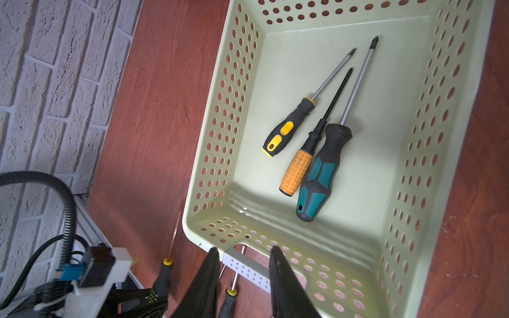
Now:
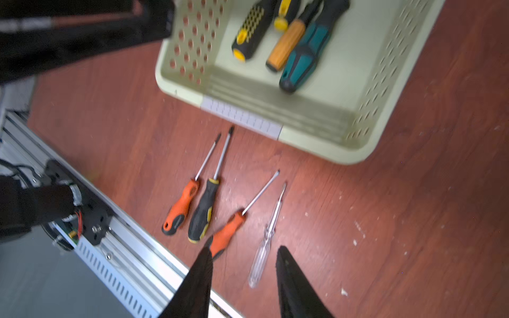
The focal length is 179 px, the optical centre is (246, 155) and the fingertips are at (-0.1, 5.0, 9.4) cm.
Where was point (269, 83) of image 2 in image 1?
[288, 203]
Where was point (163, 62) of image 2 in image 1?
[188, 210]
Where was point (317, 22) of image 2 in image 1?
[322, 157]
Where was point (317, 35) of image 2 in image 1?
[325, 171]
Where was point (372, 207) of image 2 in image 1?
out of view
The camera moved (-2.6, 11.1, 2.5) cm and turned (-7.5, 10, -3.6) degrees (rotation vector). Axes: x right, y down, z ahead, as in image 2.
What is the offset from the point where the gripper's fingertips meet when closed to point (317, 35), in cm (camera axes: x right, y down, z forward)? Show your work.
In image 1: (325, 171)
Lens distortion: small, but non-square pixels can throw off triangulation
Depth by eye ≈ 19.1 cm
Right of the camera ≈ 7.7 cm
Down from the camera ≈ -12.0 cm
Offset = (right, down, depth) − fingertips = (7.7, -12.0, 19.1) − (-0.1, 5.0, 9.4) = (7.8, -17.0, 9.7) cm
Would closing now pinch that exact spot? no
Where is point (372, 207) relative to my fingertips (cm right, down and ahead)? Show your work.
In image 1: out of view, so can't triangulate
Depth by eye ≈ 19.4 cm
Right of the camera ≈ 13.8 cm
Down from the camera ≈ 5.3 cm
Offset = (right, down, depth) − fingertips = (13.8, 5.3, 19.4) − (-0.1, 5.0, 9.4) = (13.9, 0.3, 10.0) cm
Would closing now pinch that exact spot? no
